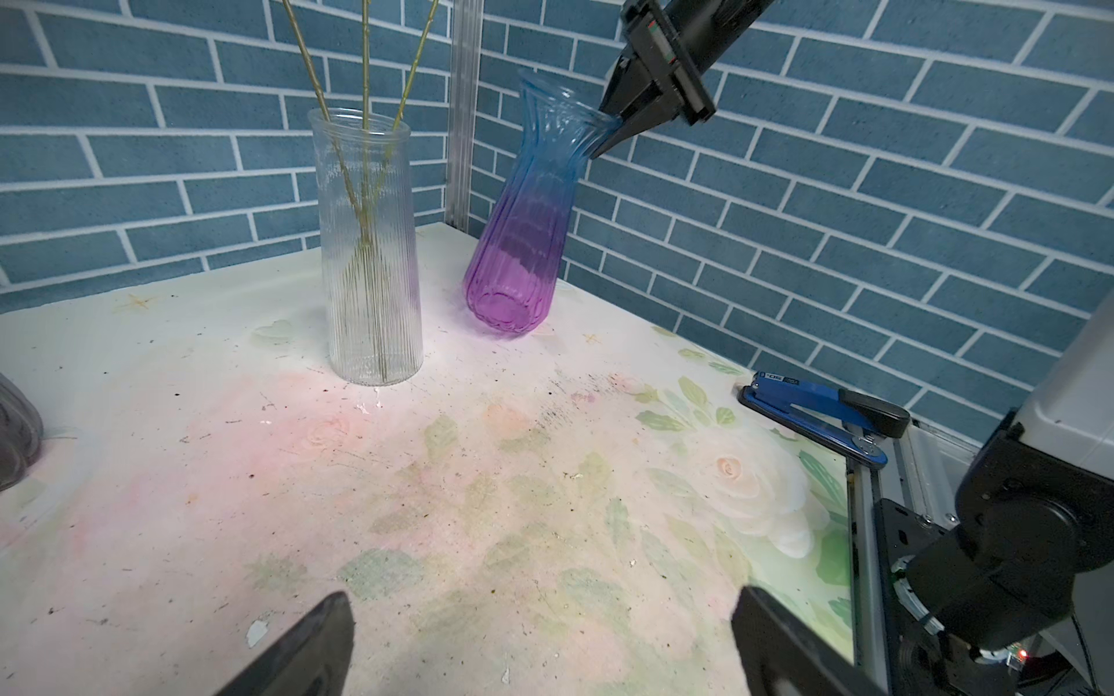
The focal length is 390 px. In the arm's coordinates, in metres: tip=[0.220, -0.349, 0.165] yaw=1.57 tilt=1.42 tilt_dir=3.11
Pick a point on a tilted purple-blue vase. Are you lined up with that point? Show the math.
Tilted purple-blue vase: pixel (518, 241)
Spot straight below the gripper: below the image
Gap right in the image ≈ -0.020 m
Gap up in the image ≈ 0.349 m
Image right, in the arm's axes = (cos(yaw), sin(yaw)) = (cos(1.57), sin(1.57)) = (0.001, 1.000)
Image up, in the arm's axes = (-sin(yaw), cos(yaw)) = (-1.000, 0.001)
Move = gap right · image right + gap up · image up = -0.020 · (0.001, 1.000) + 0.349 · (-1.000, 0.001) = (-0.349, -0.020) m
Target = tip + move = (0.220, -0.349) + (-0.349, -0.020) = (-0.129, -0.369) m
Distance to move = √((-0.349)² + (-0.020)²) = 0.350 m
Lined up (within 0.02 m)? 0.350 ≥ 0.02, so no
